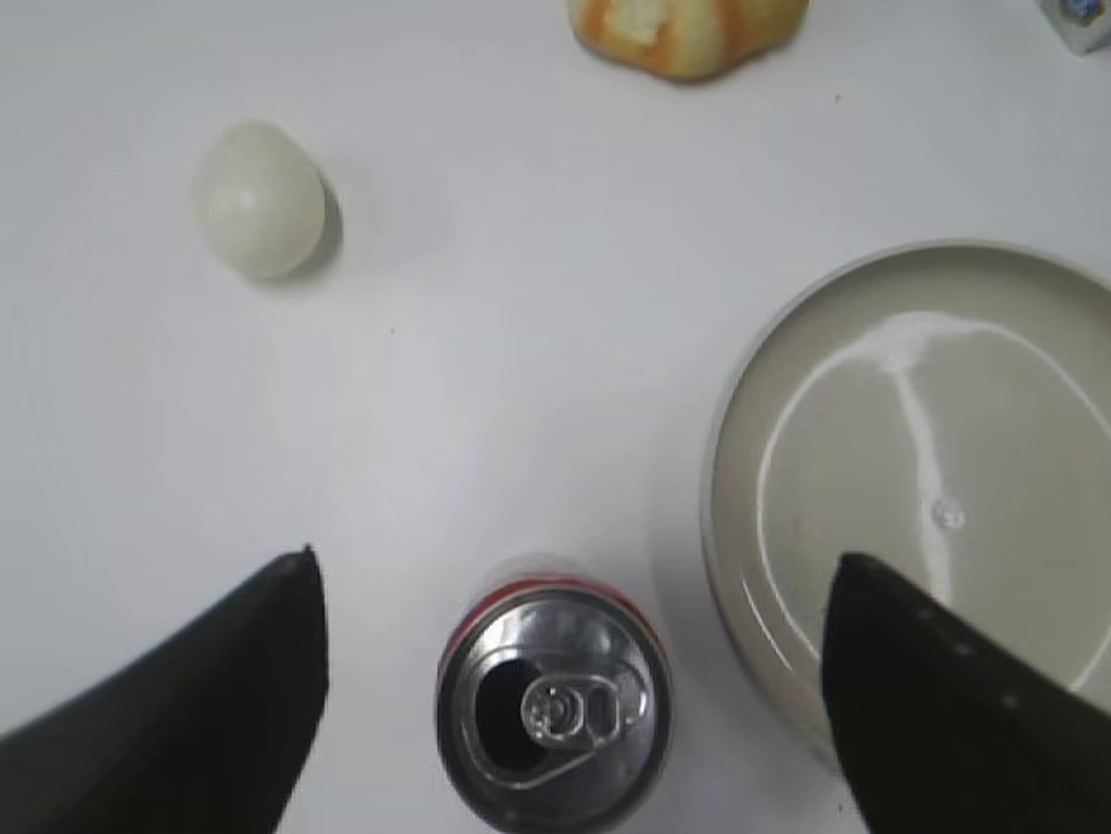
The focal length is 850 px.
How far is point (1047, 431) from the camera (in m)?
0.342
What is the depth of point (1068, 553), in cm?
33.4
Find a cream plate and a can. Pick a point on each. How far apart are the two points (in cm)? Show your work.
Cream plate: at (915, 421), depth ≈ 34.2 cm
Can: at (552, 681), depth ≈ 19.1 cm
Offset across the image ≈ 15.3 cm
Depth offset = 34.2 − 19.1 = 15.1 cm
Distance = √(offset across the image² + depth offset²) = √(15.3² + 15.1²) = 21.5 cm
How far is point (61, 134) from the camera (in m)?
0.350
